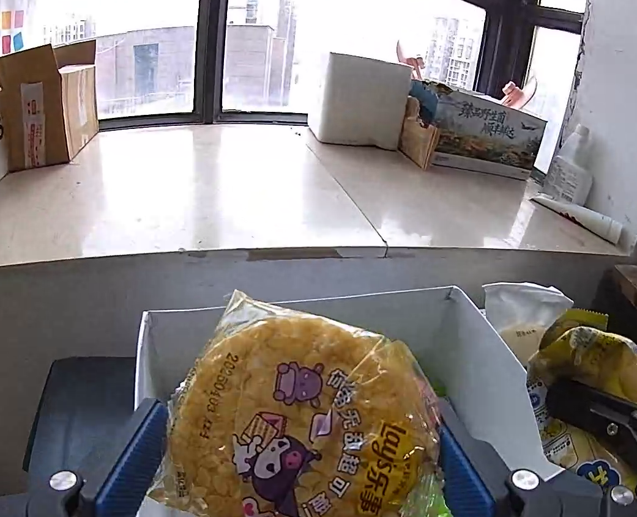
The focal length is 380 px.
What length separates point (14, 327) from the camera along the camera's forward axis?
30.4 centimetres

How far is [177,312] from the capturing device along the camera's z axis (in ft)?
0.901

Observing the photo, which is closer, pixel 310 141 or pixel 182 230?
pixel 182 230

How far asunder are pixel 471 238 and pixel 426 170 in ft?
0.827

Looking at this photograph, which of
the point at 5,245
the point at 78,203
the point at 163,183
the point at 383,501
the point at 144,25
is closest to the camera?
the point at 383,501

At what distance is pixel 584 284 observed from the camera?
530 mm

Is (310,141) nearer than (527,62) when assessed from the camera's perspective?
Yes

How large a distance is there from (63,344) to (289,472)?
14.56 inches

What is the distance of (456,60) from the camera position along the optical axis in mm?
868

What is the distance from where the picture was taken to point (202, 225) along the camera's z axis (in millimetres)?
374

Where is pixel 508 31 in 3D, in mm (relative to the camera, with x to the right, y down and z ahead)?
(511, -623, 781)

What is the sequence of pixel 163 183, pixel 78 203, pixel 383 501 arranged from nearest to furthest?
pixel 383 501, pixel 78 203, pixel 163 183

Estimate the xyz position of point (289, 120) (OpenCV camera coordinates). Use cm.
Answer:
(-6.4, -32.4, 83.3)

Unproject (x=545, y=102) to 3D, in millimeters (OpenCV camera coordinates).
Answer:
(566, -403, 758)

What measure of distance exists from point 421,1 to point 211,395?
3.280 feet

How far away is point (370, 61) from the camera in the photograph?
0.623 metres

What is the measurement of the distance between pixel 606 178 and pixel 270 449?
0.810m

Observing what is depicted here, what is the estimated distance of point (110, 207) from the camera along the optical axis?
1.283 ft

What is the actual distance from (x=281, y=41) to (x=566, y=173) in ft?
2.206

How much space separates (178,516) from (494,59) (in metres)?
1.119

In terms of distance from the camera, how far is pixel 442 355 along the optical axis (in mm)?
372

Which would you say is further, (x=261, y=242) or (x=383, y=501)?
(x=261, y=242)

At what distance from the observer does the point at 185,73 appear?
2.406ft
